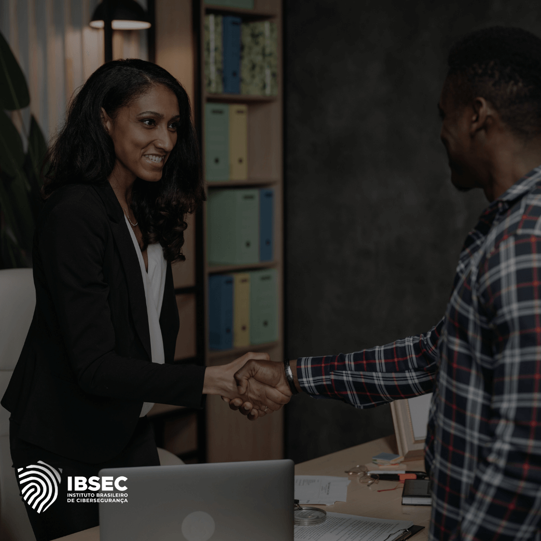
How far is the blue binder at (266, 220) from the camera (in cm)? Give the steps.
Edges: (266, 188), (266, 260)
Actual size ≈ 37.5 cm
Size in pixels = 260 - 188 = 72 px
Focal length ≈ 680 px
Depth = focal length * actual size / size in pixels = 680 * 37.5 / 72 = 354.2 cm
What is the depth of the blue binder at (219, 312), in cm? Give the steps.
Edges: (221, 274), (221, 350)
Actual size ≈ 37.6 cm
Size in pixels = 350 - 274 = 76 px
Depth = focal length * actual size / size in pixels = 680 * 37.6 / 76 = 336.4 cm
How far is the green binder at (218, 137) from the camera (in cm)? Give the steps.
Edges: (217, 103), (217, 181)
Actual size ≈ 37.5 cm
Size in pixels = 181 - 103 = 78 px
Depth = focal length * actual size / size in pixels = 680 * 37.5 / 78 = 326.9 cm
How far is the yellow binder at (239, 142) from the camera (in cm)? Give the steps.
Edges: (238, 104), (238, 180)
Actual size ≈ 38.1 cm
Size in pixels = 180 - 104 = 76 px
Depth = focal length * actual size / size in pixels = 680 * 38.1 / 76 = 340.9 cm
